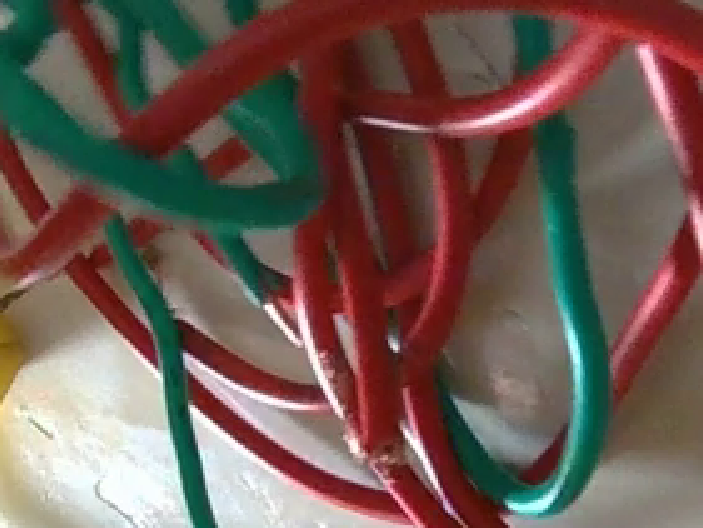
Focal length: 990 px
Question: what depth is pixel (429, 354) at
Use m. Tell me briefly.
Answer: Along the camera's viewing axis, pixel (429, 354) is 0.097 m out.

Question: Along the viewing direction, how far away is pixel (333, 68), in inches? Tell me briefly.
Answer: Pixel (333, 68) sits 3.6 in from the camera.

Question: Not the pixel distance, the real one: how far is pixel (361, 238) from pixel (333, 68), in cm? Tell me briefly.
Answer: The direct distance between pixel (361, 238) and pixel (333, 68) works out to 1.6 cm.

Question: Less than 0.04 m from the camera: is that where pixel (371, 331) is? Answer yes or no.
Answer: no

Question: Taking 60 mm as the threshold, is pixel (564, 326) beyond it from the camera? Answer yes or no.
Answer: yes

